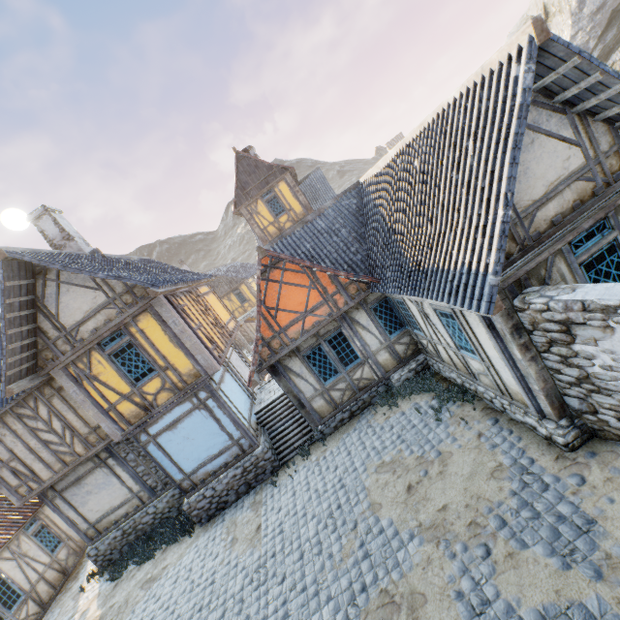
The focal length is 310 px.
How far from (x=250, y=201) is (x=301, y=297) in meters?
13.8

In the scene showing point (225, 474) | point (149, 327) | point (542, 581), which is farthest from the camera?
point (225, 474)

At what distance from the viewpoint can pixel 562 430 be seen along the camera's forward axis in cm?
566

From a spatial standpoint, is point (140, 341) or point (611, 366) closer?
point (611, 366)

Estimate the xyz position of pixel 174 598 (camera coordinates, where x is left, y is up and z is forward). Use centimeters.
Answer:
(368, -784, 844)

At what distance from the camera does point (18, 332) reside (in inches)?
337

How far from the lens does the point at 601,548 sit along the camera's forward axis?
436 cm

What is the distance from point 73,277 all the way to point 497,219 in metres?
10.8

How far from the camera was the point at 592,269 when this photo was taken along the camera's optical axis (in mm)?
5461

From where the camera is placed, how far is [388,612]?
5.22 metres

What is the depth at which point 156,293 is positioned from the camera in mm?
8508

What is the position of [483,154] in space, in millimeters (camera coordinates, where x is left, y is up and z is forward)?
(-2737, 2447, 4879)

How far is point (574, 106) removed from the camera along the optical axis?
5.14 meters

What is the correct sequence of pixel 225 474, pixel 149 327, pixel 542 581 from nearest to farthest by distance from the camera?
pixel 542 581, pixel 149 327, pixel 225 474

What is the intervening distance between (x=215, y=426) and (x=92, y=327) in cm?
491

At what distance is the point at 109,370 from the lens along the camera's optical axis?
973 centimetres

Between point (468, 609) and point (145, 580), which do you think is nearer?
point (468, 609)

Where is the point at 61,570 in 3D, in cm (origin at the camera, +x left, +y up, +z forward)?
(1045, -1094, 1304)

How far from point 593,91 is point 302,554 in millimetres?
10390

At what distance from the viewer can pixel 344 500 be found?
7.82m

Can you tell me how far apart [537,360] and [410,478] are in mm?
3841

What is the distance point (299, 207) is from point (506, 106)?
1714cm
